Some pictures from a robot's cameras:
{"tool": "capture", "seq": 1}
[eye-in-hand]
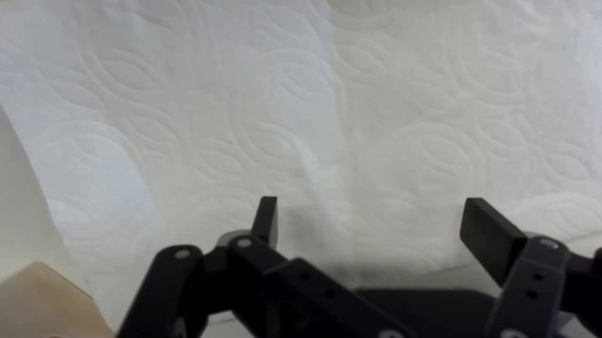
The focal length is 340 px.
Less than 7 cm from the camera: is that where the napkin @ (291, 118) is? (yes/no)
no
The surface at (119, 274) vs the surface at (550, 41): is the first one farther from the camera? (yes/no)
yes
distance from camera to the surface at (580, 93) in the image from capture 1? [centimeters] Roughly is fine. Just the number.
16
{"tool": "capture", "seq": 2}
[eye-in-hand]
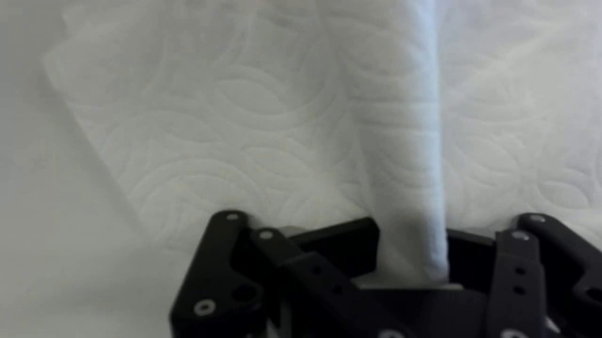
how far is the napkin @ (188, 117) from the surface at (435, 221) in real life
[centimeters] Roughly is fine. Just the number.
10
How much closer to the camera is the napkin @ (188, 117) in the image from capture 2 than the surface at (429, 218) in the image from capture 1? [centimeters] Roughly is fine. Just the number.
5
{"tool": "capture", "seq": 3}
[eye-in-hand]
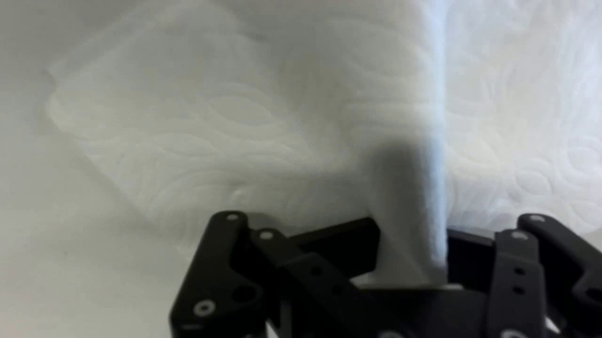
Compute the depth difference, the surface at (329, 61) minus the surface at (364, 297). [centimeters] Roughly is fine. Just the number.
4
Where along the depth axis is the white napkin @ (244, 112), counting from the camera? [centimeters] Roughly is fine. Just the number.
13
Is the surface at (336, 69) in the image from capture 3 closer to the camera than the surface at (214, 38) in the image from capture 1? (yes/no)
yes
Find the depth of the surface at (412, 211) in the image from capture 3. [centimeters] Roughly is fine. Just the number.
13
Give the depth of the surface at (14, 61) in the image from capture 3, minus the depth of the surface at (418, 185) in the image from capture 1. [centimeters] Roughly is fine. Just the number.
-6
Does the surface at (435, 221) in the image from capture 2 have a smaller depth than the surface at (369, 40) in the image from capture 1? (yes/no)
yes
